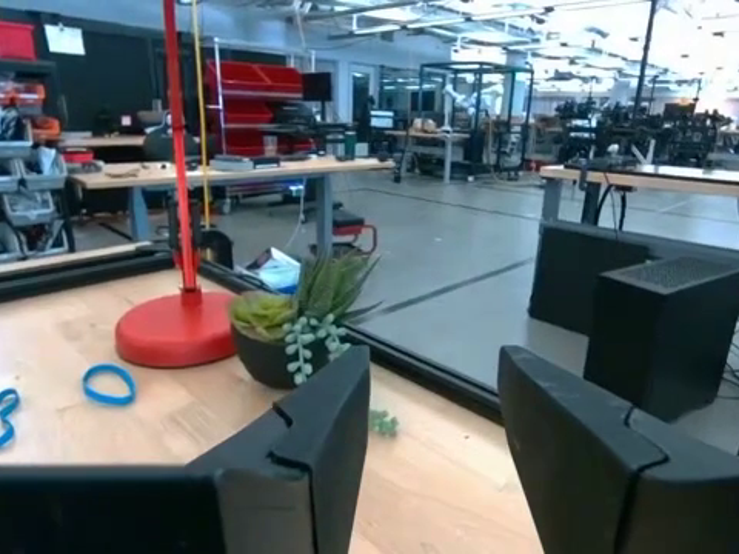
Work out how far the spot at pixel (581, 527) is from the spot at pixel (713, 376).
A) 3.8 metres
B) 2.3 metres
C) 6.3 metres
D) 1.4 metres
B
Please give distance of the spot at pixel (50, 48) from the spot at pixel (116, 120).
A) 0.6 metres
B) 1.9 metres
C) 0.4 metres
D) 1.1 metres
A
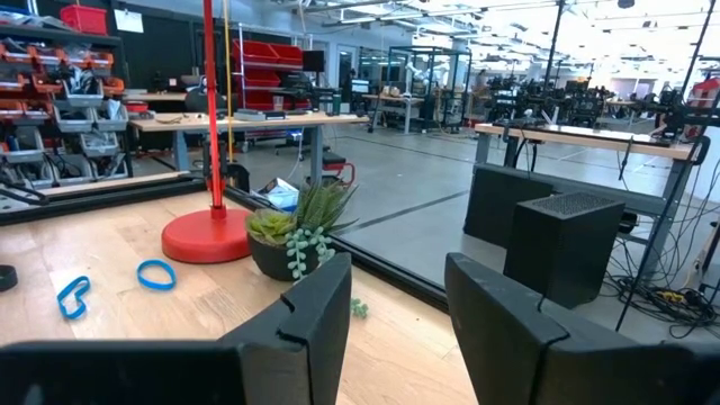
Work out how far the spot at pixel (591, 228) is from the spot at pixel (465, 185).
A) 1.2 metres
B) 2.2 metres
B
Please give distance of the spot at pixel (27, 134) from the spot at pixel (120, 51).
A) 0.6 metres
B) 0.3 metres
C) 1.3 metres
A
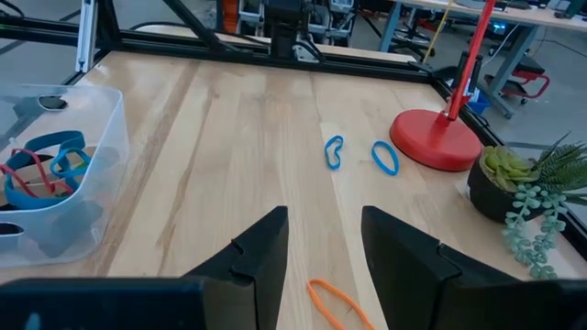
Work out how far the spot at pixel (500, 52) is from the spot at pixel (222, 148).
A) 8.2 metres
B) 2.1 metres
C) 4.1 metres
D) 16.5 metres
C
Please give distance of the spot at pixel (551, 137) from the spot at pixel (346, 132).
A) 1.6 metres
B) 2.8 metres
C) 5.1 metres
B
